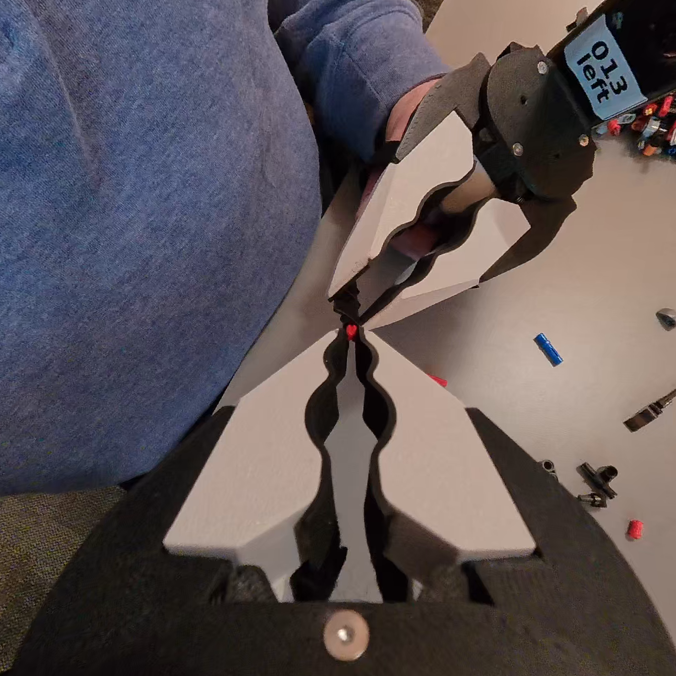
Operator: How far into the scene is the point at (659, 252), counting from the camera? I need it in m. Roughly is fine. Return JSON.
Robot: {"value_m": 0.29}
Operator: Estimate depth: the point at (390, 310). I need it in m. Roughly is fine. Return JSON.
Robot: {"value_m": 0.17}
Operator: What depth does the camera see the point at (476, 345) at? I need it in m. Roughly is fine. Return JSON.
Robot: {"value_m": 0.27}
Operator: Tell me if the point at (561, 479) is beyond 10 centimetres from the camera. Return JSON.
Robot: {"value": true}
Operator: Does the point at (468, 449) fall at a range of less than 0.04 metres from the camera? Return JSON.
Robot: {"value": false}
